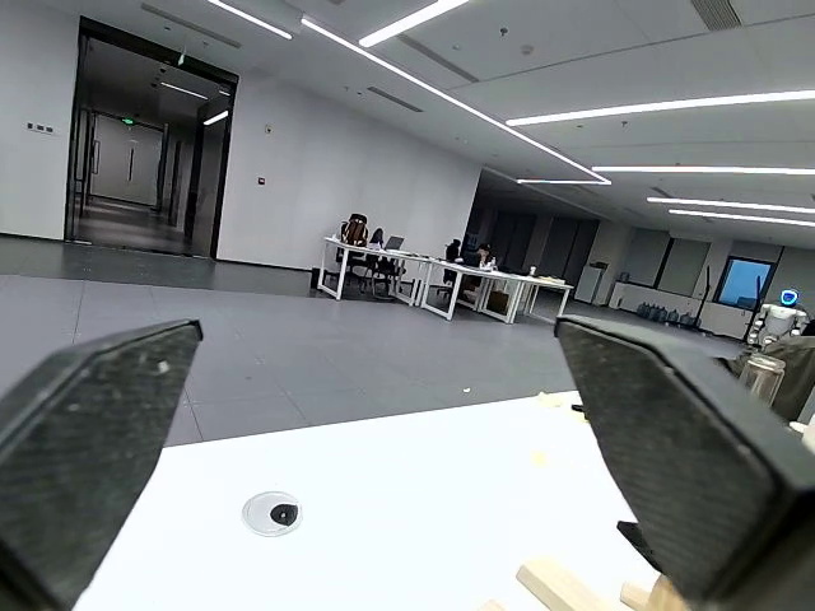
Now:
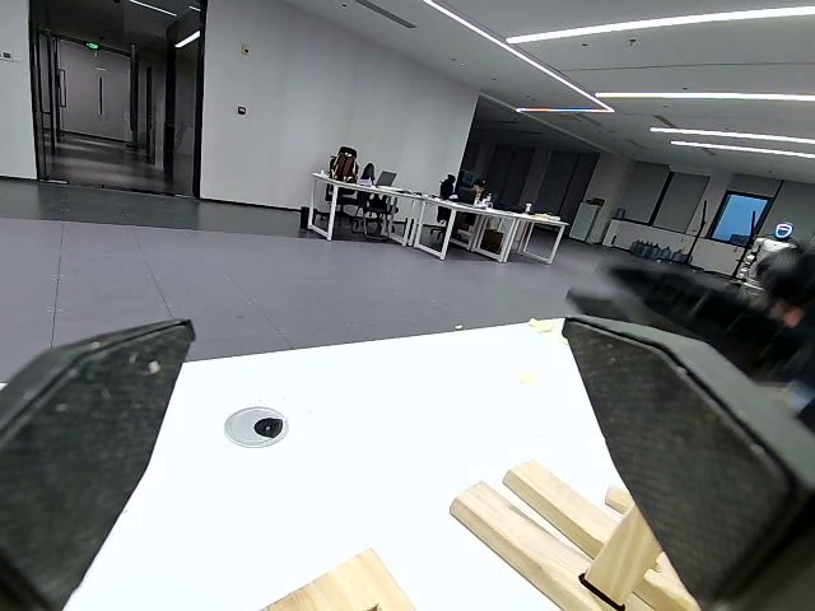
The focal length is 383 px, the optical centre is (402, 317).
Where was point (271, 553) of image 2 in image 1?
out of view
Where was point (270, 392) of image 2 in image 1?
[285, 475]
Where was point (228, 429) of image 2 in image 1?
[245, 515]
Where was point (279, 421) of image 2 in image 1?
[294, 508]
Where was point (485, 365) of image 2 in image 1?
[495, 443]
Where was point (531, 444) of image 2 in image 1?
[545, 534]
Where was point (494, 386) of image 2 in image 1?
[505, 466]
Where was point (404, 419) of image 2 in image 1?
[416, 504]
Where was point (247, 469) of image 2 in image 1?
[263, 561]
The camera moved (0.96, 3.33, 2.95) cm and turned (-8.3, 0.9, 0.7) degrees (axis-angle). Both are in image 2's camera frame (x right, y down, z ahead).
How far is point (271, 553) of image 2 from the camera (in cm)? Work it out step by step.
Match in image 1: out of view, so can't triangulate
Depth ≈ 27.4 cm
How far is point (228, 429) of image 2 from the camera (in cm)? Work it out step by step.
Match in image 1: (245, 515)
Lens distortion: small
Corrected for the turn = (245, 515) rotated by (8.3, -0.9, -0.7) degrees = (250, 452)
Parallax in y = 452 − 429 = 23 px
Pixels from centre = 452 − 317 = 135 px
Depth = (focal length × move down − pixels from centre × move ahead) / parallax = (383 × 3.33 − 135 × 2.95) / 23 = (1275.39 − 398.25) / 23 = 877.14 / 23 = 38.1 cm
